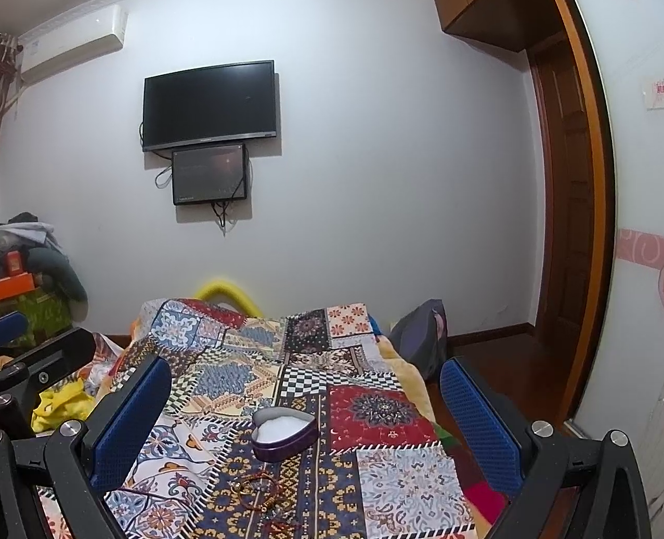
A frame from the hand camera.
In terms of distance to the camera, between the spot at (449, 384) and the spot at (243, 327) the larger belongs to the spot at (243, 327).
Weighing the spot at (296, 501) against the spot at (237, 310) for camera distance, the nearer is the spot at (296, 501).
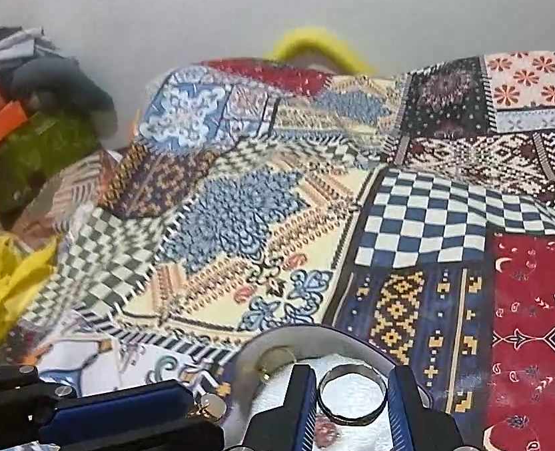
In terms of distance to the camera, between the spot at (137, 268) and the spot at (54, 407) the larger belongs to the spot at (137, 268).
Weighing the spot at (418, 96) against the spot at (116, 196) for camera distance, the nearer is the spot at (116, 196).
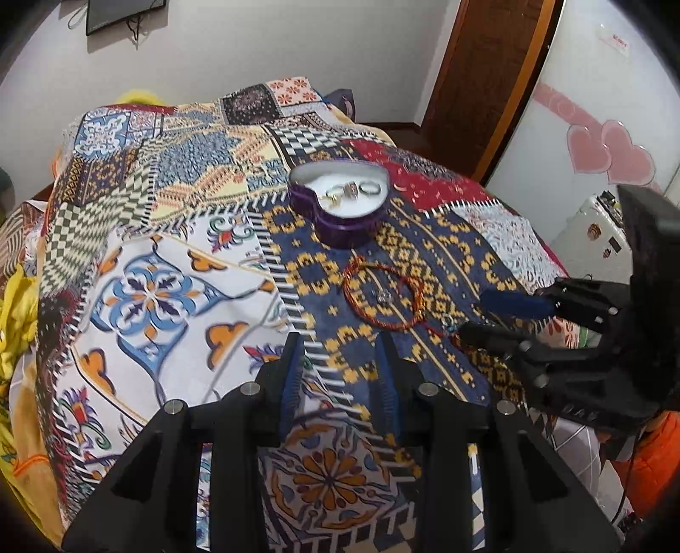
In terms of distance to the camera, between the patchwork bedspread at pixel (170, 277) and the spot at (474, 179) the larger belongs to the spot at (474, 179).
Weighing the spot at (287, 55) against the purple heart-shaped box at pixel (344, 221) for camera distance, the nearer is the purple heart-shaped box at pixel (344, 221).
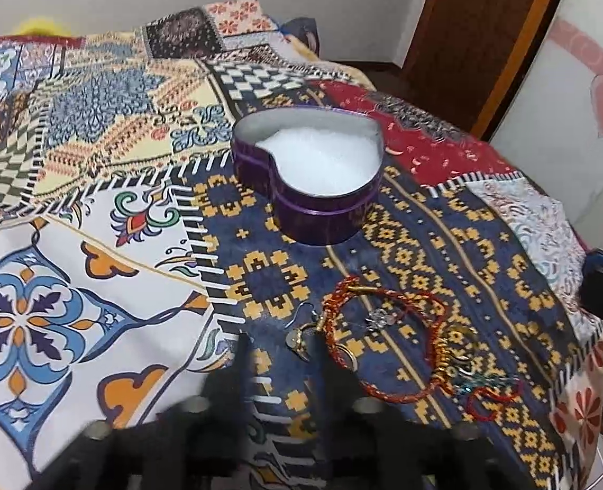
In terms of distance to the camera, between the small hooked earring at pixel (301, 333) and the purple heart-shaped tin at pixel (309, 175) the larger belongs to the purple heart-shaped tin.
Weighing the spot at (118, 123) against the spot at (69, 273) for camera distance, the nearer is the spot at (69, 273).
